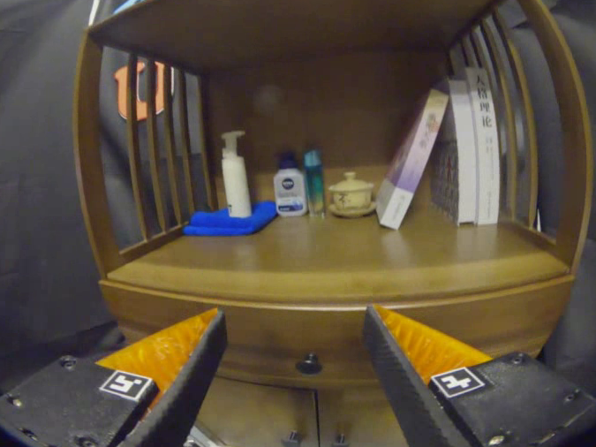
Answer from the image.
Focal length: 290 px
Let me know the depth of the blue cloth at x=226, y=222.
approx. 473 millimetres
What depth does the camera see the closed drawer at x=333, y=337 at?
approx. 232 millimetres
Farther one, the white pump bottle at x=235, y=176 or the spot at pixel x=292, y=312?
the white pump bottle at x=235, y=176
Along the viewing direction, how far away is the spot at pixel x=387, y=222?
approx. 399 millimetres
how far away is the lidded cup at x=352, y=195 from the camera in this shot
approx. 474 millimetres
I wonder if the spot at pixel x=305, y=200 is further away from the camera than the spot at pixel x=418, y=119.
yep
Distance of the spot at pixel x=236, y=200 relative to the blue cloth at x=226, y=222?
approx. 75 millimetres
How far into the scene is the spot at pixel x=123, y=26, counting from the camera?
approx. 229 millimetres
